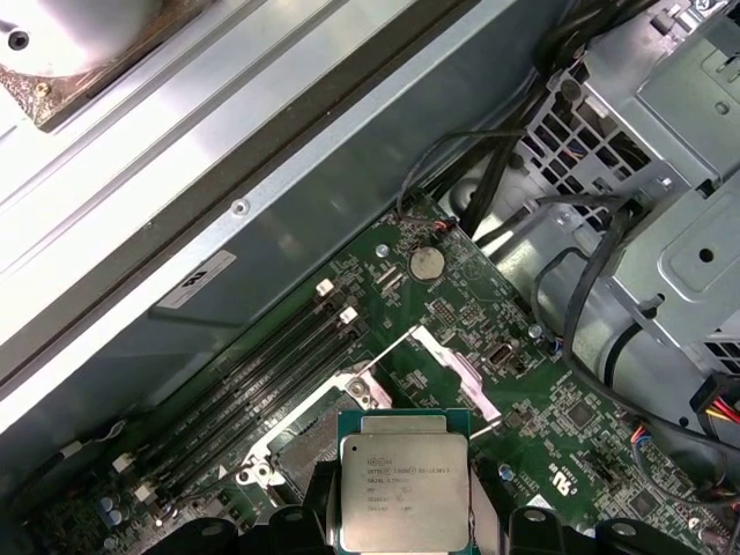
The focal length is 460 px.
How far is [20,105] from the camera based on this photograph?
0.303 metres

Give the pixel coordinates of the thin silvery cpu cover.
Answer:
[453, 368]

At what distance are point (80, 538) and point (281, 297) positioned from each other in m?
0.180

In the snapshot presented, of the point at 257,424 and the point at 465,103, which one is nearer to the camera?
the point at 465,103

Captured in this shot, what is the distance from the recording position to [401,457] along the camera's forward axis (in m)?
0.152

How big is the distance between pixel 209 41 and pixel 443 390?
0.280 m

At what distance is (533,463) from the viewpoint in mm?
258

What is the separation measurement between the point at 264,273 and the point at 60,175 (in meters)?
0.197

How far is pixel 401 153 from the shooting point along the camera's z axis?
0.197 meters

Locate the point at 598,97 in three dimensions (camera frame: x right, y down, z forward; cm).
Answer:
(10.2, -8.2, 20.0)

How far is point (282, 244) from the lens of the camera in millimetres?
185

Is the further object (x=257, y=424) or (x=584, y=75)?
(x=257, y=424)

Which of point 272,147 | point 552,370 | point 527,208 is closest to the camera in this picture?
point 272,147

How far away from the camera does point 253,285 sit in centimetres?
21.1

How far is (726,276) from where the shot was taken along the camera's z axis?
0.612 feet

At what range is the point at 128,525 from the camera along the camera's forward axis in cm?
26.1

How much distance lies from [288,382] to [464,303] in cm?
11.3

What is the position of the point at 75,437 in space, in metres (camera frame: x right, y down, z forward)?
(-0.144, 0.075, 0.223)
